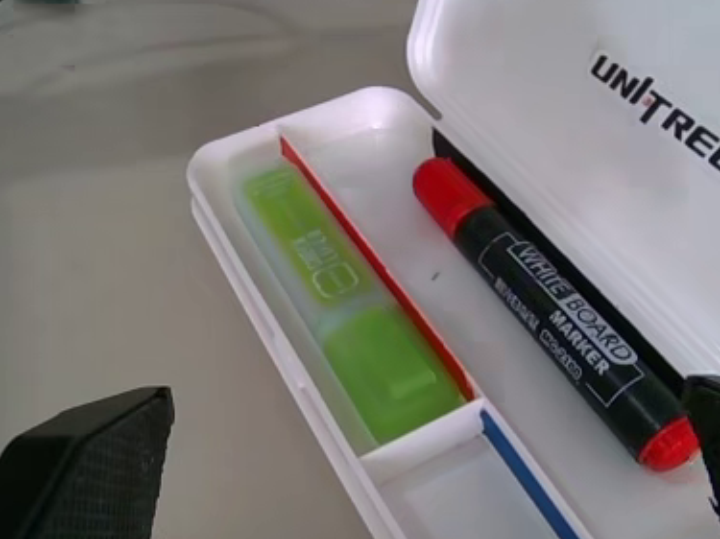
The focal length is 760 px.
How far into the scene is point x=419, y=340, counting from the camera in inches?
8.4
Please report the distance between the lens and the red marker at x=557, y=307. (Unit: inches)
8.3
Point x=342, y=112 or point x=634, y=156, which one's closer?
point x=634, y=156
Camera-to-point x=486, y=46 range in inches?
9.8
What's the camera's distance to point x=384, y=442 in inches?
7.8
Work out how far point x=342, y=112 is from the red marker at x=557, y=307. (Unit: inches)
4.7
